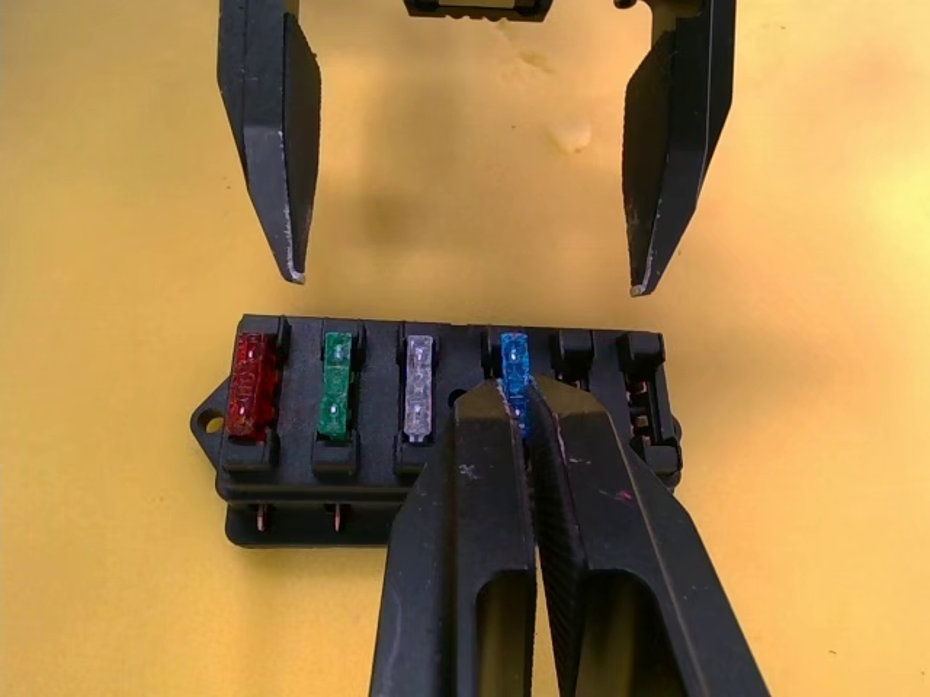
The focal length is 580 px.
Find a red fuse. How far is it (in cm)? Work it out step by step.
Pixel: (253, 381)
Endpoints: (247, 439), (260, 333)
Span in pixels = √((260 − 247)² + (439 − 333)²) = 107 px
Real span ≈ 2.2 cm
Depth = focal length × real span / span in pixels = 580 × 2.2 / 107 = 11.9 cm
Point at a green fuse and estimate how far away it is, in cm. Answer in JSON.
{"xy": [337, 356], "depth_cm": 12.2}
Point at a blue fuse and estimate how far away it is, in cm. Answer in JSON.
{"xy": [515, 349], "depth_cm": 11.9}
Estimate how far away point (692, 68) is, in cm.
11.7
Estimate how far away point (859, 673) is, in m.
0.130
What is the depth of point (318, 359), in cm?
12.6
